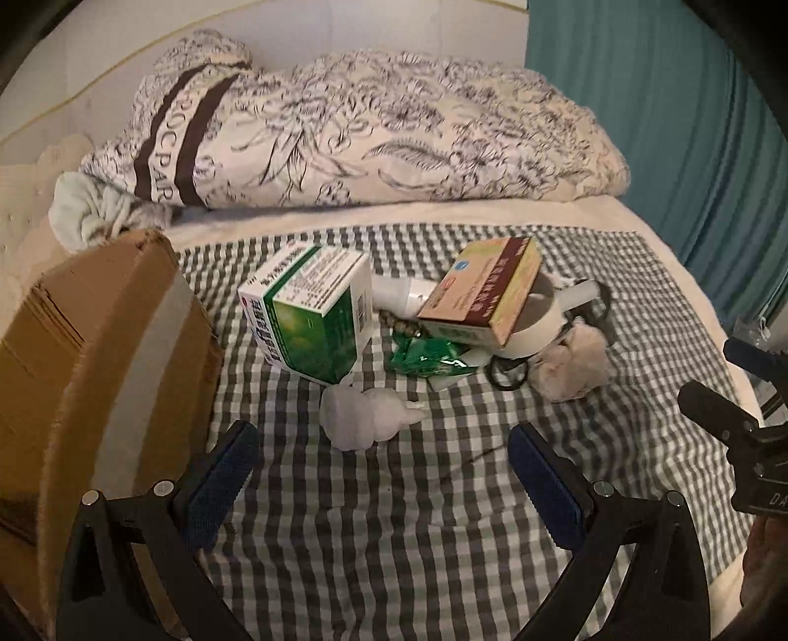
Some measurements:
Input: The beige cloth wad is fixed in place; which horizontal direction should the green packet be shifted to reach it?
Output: Right
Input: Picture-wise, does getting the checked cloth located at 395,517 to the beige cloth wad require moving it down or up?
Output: Up
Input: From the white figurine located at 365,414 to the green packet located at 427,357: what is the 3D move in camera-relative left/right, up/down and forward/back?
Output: Right: 47mm; up: 37mm; forward: 33mm
